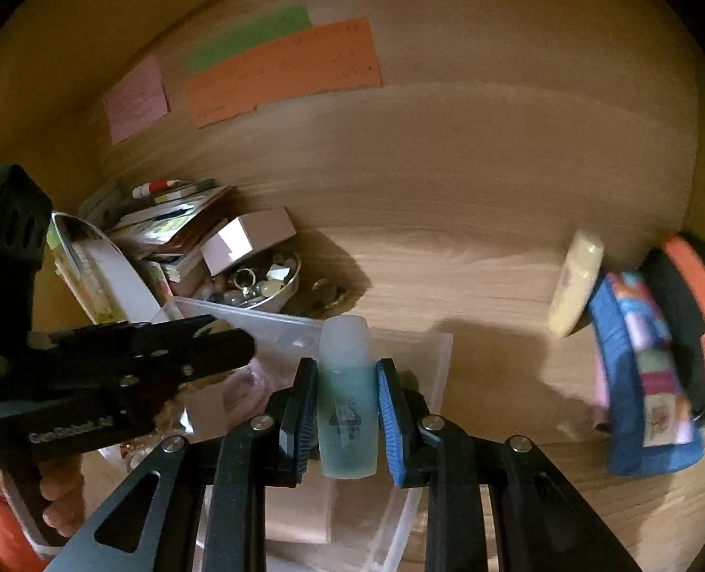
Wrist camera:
- the surface at column 158, row 269 farther than the surface at column 527, row 94 by: 93 mm
- the surface at column 158, row 269–the surface at column 527, row 94 distance: 367 mm
- dist the surface at column 430, row 206 to the surface at column 366, row 542: 270 mm
- the surface at column 554, row 318 distance from viewpoint: 231 mm
- the surface at column 562, row 229–the surface at column 554, row 318 distance: 85 mm
